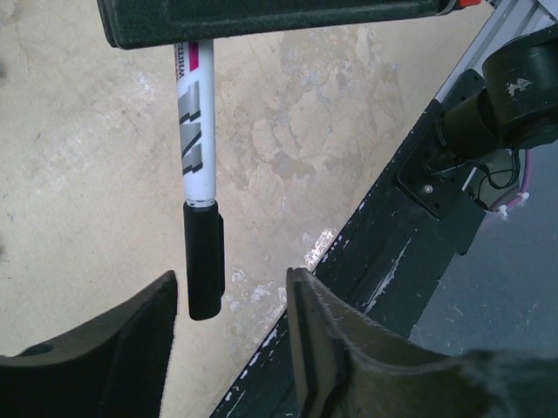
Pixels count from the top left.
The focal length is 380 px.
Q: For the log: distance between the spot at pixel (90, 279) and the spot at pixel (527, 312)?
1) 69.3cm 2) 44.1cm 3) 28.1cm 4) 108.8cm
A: 2
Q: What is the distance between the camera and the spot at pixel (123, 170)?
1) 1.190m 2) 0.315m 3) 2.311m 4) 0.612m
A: 2
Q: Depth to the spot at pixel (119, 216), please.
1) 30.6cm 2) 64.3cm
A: 1
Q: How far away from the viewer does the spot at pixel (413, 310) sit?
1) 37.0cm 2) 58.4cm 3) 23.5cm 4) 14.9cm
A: 1
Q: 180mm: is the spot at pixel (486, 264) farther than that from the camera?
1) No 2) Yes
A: 2
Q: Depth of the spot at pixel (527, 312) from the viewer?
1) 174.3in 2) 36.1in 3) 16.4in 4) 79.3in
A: 3
